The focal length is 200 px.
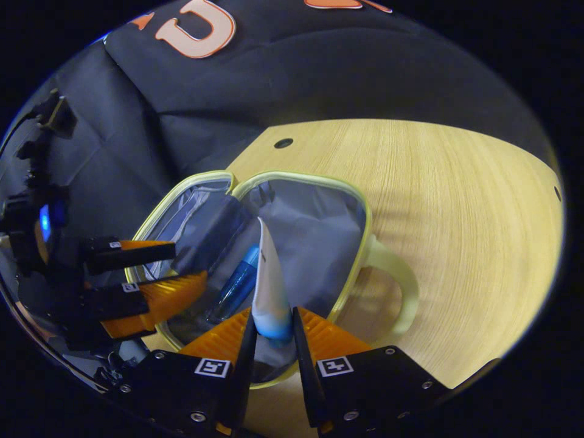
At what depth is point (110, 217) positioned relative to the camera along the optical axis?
0.567 m

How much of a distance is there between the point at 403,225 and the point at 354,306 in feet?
0.459

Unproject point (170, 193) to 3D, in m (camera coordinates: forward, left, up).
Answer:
(0.374, 0.273, 0.069)

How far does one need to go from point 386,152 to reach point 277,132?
33.8 centimetres

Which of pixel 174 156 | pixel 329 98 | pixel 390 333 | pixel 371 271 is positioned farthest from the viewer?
pixel 174 156

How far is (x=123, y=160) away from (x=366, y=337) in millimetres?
760

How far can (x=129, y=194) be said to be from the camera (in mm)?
518

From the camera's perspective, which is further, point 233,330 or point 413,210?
point 413,210

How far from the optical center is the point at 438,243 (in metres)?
0.207

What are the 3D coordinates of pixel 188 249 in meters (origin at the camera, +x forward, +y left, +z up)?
(0.248, 0.148, -0.050)

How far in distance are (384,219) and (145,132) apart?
789 millimetres

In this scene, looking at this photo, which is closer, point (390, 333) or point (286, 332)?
point (286, 332)

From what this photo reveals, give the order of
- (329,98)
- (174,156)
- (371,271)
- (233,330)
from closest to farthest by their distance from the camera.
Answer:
(233,330), (371,271), (329,98), (174,156)

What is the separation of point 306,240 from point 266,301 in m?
0.171

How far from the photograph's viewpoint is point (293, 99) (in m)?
0.421

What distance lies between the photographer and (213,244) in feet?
0.880

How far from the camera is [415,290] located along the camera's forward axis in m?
0.179

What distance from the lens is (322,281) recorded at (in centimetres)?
22.9

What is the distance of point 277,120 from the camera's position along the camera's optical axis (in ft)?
1.688

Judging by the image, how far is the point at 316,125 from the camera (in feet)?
1.613

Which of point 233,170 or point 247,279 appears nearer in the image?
point 247,279

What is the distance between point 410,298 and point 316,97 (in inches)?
19.93

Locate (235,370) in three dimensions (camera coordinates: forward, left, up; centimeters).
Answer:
(5.9, 2.3, -7.8)
